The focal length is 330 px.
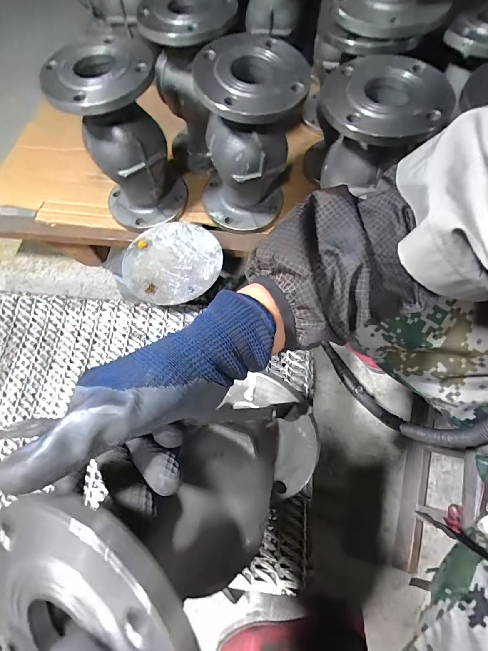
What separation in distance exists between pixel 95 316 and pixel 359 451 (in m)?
0.567

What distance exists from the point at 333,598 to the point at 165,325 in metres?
0.546

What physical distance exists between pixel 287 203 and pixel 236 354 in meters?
0.632

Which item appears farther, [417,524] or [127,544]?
[417,524]

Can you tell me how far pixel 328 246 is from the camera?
0.763 ft

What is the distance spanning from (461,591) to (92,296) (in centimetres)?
84.2

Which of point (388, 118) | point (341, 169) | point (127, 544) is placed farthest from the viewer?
point (341, 169)

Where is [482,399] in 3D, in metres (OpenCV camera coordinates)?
(0.258, 0.081, 0.360)

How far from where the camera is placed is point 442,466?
0.637 meters

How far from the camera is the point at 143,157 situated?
0.572m

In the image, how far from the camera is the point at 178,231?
1.939 ft

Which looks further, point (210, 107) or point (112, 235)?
point (112, 235)

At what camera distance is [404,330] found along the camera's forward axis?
1.122 ft

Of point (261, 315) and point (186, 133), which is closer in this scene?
point (261, 315)

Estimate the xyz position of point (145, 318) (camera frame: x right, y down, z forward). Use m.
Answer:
(-0.169, -0.012, 0.574)

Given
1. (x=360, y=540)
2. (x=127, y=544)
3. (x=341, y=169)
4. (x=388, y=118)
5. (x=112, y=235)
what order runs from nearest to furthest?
(x=127, y=544) → (x=388, y=118) → (x=341, y=169) → (x=360, y=540) → (x=112, y=235)

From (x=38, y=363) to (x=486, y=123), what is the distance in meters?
0.628

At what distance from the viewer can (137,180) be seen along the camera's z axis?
2.001 ft

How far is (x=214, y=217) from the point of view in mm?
720

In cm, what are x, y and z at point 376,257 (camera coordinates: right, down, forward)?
(9.5, -4.8, 23.7)

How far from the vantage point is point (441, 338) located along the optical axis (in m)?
0.331

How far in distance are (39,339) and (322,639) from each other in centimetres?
64.8

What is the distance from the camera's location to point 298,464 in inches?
15.97
